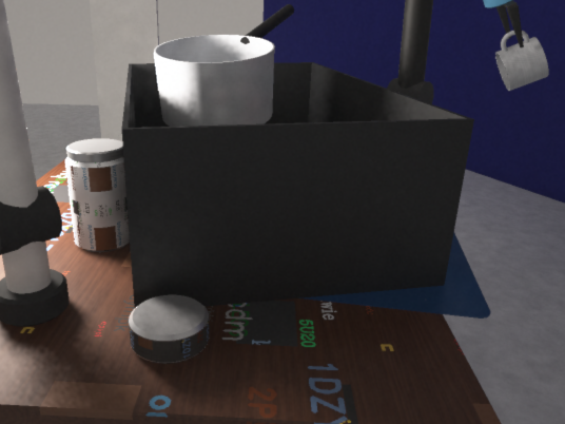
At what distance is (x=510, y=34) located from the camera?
3.773 feet

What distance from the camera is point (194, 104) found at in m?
0.813

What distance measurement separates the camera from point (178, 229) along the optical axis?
0.582 m

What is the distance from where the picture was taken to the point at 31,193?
21.42 inches

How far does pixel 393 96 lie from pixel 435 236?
24.0 centimetres

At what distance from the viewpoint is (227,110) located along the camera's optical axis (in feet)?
2.687

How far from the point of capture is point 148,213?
56.6cm

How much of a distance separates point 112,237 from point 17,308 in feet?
0.665

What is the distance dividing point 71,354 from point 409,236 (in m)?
0.418

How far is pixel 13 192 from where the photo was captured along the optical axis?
52.9 centimetres

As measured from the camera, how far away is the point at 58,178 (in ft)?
3.426

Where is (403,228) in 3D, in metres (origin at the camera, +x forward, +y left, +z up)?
(0.658, -0.147, -0.020)

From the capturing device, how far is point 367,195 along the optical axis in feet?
2.060

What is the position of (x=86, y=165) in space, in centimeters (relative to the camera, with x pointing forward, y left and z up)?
(69.6, 26.8, 6.4)

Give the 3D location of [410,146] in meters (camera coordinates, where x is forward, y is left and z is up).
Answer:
(0.618, -0.147, 0.076)

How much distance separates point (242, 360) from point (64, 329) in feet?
0.677
